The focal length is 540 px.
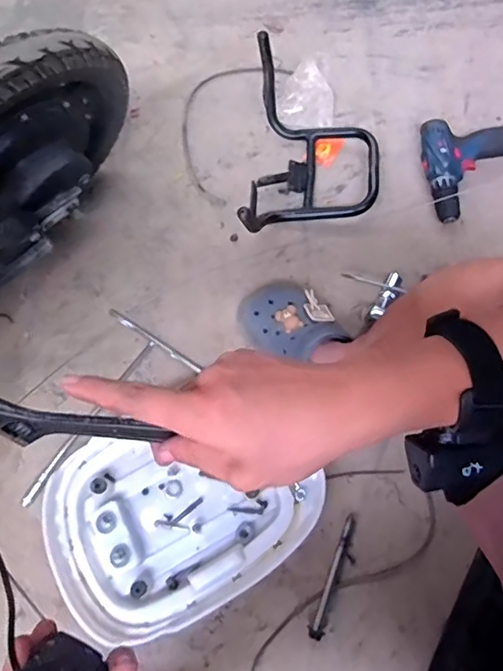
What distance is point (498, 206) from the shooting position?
2.831 ft

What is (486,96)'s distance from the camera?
3.020 ft

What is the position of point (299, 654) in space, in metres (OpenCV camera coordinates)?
(0.062, 0.391, 0.711)

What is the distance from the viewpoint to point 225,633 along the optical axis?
72.9 cm

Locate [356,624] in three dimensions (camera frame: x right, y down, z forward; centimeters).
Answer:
(13.7, 36.6, 72.2)

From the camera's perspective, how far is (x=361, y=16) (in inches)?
39.39

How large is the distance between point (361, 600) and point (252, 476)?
20.40 inches

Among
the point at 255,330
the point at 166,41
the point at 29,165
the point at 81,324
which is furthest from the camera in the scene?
the point at 166,41

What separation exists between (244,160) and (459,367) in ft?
2.392

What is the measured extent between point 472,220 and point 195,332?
0.489 metres

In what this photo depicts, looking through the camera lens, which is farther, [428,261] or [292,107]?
[292,107]

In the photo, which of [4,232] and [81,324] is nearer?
[4,232]

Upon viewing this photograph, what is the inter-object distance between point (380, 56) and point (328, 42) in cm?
10.4

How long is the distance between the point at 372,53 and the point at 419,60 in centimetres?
9.0

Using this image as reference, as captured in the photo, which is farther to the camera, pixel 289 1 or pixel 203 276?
pixel 289 1

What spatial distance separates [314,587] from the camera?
2.467 feet

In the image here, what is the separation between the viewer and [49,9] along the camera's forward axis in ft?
3.491

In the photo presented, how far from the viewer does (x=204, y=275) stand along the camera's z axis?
0.883m

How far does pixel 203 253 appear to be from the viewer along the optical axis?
2.926ft

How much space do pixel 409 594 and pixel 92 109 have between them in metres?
0.788

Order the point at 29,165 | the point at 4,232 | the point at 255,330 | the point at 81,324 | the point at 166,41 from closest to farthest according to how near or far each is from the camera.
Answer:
the point at 4,232, the point at 29,165, the point at 255,330, the point at 81,324, the point at 166,41

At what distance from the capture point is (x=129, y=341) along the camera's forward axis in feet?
2.817

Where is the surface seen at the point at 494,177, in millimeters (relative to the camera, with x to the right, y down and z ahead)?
(416, -270, 874)
